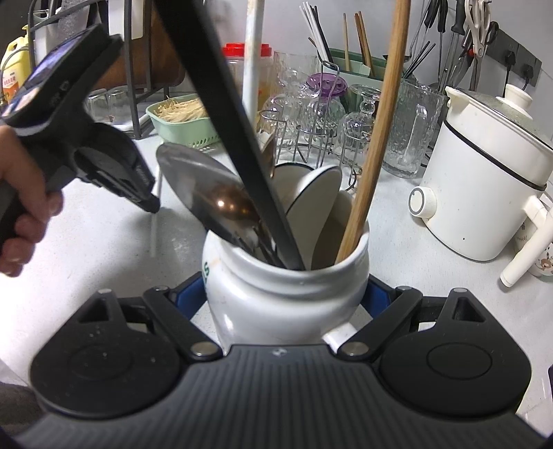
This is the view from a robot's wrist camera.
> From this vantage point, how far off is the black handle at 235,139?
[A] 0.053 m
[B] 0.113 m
A
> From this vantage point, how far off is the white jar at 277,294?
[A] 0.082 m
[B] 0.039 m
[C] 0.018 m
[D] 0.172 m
A
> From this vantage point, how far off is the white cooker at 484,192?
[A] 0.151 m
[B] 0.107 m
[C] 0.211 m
C
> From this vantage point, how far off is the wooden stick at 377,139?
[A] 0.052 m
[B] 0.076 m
B
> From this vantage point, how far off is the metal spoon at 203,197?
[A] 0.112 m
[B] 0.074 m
B
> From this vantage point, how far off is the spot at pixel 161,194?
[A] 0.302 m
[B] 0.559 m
A
